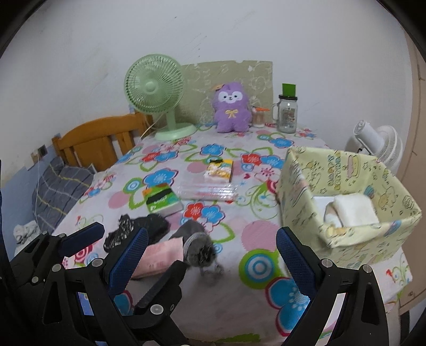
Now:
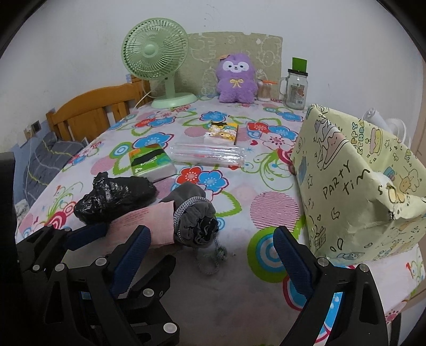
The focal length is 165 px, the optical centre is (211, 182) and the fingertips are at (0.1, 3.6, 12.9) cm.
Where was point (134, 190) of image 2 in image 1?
[151, 227]
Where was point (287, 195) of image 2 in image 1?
[272, 223]
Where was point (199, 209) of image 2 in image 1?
[200, 242]
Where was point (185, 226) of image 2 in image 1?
[191, 254]
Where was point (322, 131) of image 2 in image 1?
[293, 176]
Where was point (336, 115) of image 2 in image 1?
[312, 153]
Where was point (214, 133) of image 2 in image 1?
[213, 171]
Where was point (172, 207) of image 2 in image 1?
[182, 241]
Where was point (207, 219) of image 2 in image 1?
[206, 247]
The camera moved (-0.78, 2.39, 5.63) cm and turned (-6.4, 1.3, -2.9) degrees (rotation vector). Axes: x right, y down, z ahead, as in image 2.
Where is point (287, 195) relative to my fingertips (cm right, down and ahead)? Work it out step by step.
Same point in image 1: (272, 223)
Lens distortion: too large to triangulate
Estimated depth: about 18.2 cm
Right of the camera: about 9.2 cm
Down from the camera: about 1.6 cm
Offset = (right, down, depth) - fingertips = (9.2, 1.6, 18.2) - (0.1, 3.6, 12.9) = (9.1, -2.0, 5.3) cm
Between the fingers? no
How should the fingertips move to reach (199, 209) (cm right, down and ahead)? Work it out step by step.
Same point in image 1: (200, 242)
Lens distortion: too large to triangulate
Estimated depth: about 12.5 cm
Right of the camera = (x - centre x) * depth / focal length = (199 - 211) * 12.5 / 165 = -0.9 cm
Down from the camera = (y - centre y) * depth / focal length = (209 - 182) * 12.5 / 165 = 2.0 cm
Offset = (right, down, depth) - fingertips = (-0.9, 2.0, 12.5) - (0.1, 3.6, 12.9) = (-1.0, -1.6, -0.4) cm
Between the fingers? maybe
